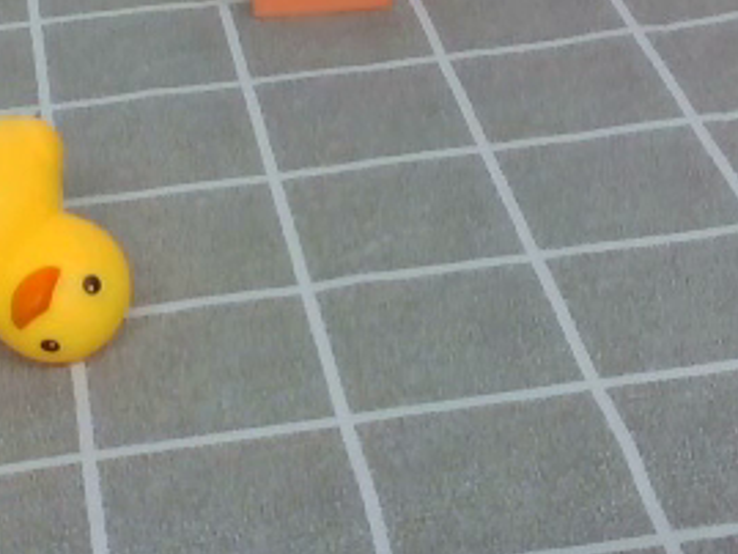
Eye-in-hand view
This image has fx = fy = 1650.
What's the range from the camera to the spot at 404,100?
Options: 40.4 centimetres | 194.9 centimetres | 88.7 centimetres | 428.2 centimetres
40.4 centimetres
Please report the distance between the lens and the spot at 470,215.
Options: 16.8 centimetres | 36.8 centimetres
36.8 centimetres
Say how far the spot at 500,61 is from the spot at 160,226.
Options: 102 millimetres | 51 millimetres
102 millimetres
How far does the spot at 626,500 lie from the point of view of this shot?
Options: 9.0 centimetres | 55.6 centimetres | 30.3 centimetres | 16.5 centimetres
30.3 centimetres
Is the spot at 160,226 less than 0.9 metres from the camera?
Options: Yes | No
Yes
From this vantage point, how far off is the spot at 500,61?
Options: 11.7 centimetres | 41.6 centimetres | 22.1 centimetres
41.6 centimetres
